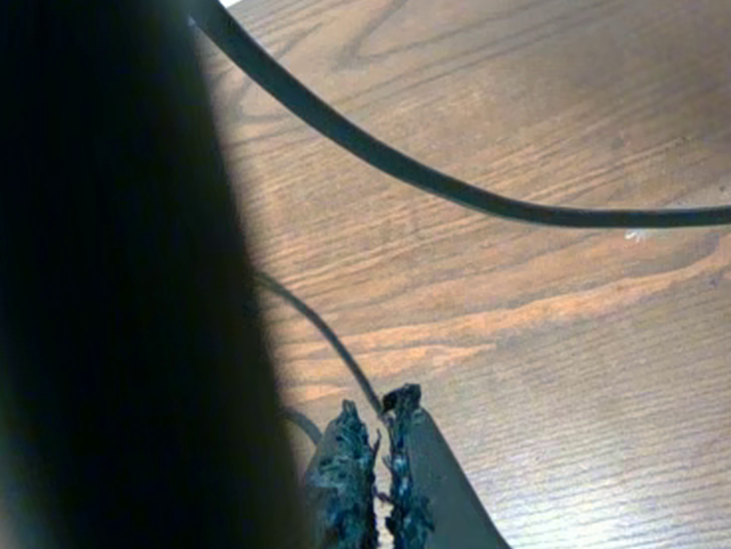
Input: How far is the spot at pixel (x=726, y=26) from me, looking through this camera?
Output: Around 39.3 centimetres
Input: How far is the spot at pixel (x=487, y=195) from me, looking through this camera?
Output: Around 43.3 centimetres
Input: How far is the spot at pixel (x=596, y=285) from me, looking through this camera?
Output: Around 39.5 centimetres
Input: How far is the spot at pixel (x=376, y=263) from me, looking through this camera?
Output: Around 45.6 centimetres
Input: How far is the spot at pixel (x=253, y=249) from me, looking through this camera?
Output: Around 49.9 centimetres
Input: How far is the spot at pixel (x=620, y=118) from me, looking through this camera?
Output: Around 40.8 centimetres
